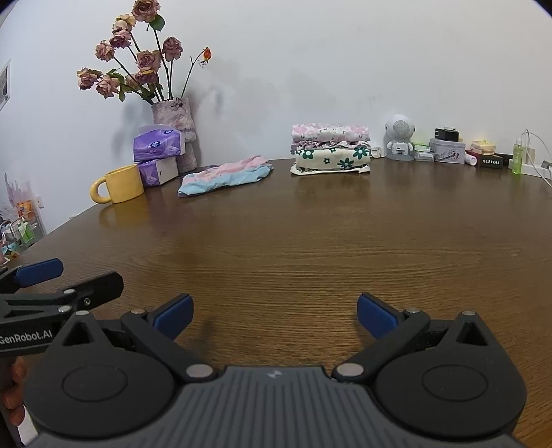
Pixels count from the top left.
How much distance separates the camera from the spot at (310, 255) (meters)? About 0.253 m.
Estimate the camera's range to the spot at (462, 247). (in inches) About 8.9 in.
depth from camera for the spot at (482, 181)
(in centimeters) About 42.7 cm.
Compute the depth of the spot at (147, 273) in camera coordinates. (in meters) About 0.251 m.
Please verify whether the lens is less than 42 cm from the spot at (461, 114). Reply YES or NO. NO.
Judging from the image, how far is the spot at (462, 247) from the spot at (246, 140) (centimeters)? About 70.5 cm.
